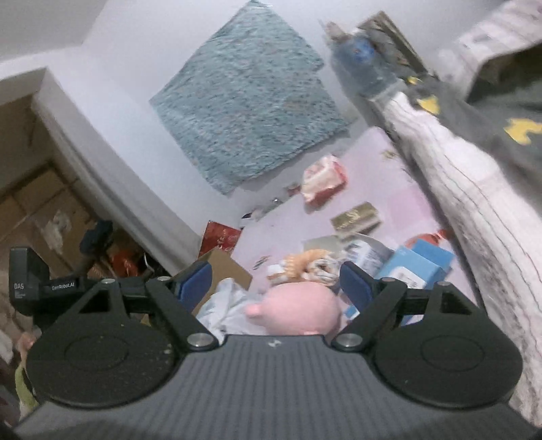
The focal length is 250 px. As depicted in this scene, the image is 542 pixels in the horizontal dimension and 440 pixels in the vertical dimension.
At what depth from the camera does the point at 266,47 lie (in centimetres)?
153.4

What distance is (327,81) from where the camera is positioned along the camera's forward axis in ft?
5.224

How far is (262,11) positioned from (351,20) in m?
0.682

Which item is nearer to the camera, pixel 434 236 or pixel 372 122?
pixel 434 236

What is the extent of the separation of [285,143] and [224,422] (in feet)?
6.205

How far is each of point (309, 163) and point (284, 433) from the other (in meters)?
1.916

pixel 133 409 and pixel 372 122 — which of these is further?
pixel 372 122

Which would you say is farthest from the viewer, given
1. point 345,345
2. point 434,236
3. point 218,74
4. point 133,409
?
point 218,74

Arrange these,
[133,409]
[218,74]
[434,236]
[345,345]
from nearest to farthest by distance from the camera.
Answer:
[133,409], [345,345], [434,236], [218,74]

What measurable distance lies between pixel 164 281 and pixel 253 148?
184.5 cm

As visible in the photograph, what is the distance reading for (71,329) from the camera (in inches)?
2.00

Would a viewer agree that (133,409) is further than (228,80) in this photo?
No

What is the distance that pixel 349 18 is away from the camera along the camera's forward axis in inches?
55.30

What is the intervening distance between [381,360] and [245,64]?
195.3 centimetres

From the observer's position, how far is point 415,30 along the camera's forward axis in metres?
1.381

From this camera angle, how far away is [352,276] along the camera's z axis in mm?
109

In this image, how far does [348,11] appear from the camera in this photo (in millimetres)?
1379

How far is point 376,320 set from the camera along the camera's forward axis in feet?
0.217

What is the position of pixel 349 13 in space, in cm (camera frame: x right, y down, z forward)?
(56.5, -159.5, 138.8)

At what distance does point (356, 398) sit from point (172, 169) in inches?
82.30

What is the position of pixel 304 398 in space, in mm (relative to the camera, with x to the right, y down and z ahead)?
(6, 39, 45)

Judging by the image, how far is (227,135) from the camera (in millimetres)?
1797

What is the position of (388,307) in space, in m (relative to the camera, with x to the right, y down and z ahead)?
(0.035, 0.027, 0.071)
